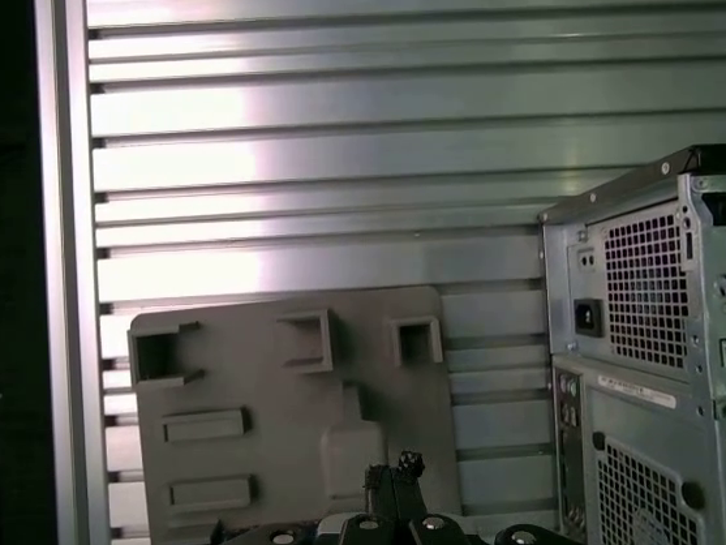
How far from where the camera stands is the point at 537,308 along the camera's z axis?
371mm

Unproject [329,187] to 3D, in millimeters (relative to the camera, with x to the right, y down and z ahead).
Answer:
(-24, -61, 373)

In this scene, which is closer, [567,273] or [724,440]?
[724,440]

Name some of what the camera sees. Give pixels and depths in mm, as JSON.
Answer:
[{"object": "plate", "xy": [288, 411], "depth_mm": 356}]

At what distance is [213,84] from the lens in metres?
0.374

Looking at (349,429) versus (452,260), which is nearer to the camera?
(349,429)

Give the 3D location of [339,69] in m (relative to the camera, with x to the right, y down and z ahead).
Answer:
(-0.017, -0.147, 0.377)

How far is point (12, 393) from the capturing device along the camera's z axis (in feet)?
3.821

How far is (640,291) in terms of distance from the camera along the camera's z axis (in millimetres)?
272

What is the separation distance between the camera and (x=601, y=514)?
0.964 feet

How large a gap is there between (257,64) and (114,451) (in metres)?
0.295

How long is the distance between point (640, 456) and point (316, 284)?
0.732 feet

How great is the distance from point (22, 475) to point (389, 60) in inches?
50.31

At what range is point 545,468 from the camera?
1.201 ft

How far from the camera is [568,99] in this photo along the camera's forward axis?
0.380 metres

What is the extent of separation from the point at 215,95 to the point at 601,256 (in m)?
0.284

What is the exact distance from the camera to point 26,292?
1170 millimetres

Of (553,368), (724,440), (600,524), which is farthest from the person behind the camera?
(553,368)
